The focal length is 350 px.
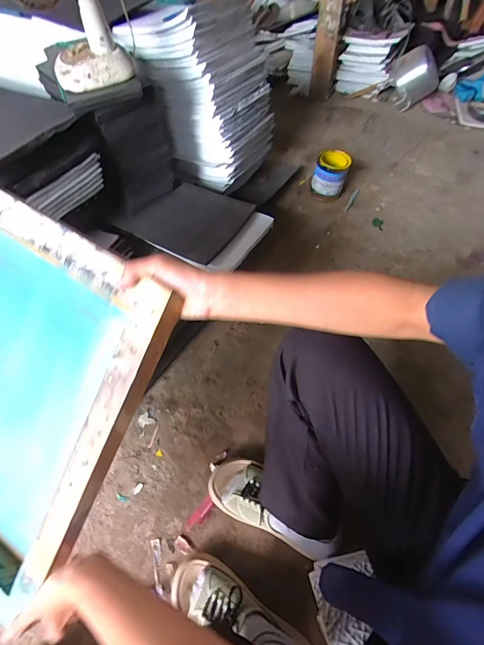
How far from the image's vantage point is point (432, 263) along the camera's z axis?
3.565 feet

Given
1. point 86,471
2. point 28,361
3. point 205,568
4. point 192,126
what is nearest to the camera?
point 86,471

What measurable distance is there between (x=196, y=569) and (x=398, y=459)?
392mm

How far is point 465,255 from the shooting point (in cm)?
112.0

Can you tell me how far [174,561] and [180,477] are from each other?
0.14 m

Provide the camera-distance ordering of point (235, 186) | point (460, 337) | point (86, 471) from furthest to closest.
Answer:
point (235, 186) > point (86, 471) > point (460, 337)

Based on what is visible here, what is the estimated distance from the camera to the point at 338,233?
1131 mm

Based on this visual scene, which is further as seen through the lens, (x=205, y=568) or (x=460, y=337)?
(x=205, y=568)

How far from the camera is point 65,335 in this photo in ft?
1.49

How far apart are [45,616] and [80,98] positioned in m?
0.85

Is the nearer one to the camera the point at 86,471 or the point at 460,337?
the point at 460,337

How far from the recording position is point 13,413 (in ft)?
1.58

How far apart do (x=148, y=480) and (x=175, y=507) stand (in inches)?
3.07

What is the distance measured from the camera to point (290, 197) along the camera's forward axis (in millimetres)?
1207

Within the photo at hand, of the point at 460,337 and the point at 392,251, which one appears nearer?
the point at 460,337

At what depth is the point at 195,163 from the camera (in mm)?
1112

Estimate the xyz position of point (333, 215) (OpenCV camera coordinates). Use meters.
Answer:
(0.309, -0.362, 1.185)

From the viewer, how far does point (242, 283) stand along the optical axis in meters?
0.36

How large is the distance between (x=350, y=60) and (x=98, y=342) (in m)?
2.00

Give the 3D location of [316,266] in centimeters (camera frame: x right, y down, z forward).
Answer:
(23.3, -17.4, 109.2)

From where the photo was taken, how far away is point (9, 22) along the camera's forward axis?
1278 millimetres

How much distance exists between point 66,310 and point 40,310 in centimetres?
4.1

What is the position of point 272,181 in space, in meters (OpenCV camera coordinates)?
(0.104, -0.480, 1.191)
